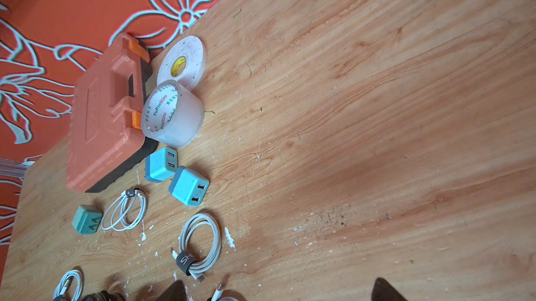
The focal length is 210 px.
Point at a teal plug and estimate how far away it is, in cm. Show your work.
Location: (87, 218)
Edges: (74, 215), (98, 224)
Size in pixels = sqrt((98 - 74)**2 + (224 - 215)**2) = 26 px
Real size ~ 5.0 cm
Depth = focal length * real size / size in pixels = 210 * 5.0 / 26 = 40.4 cm
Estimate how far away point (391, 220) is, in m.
0.201
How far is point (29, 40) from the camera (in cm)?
42.8
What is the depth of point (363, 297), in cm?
19.5
